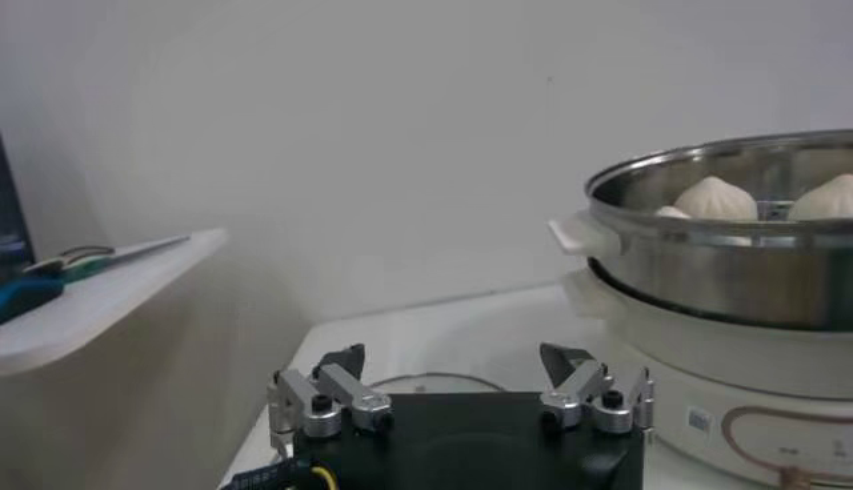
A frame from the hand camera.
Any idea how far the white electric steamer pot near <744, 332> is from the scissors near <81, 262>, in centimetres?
71.4 cm
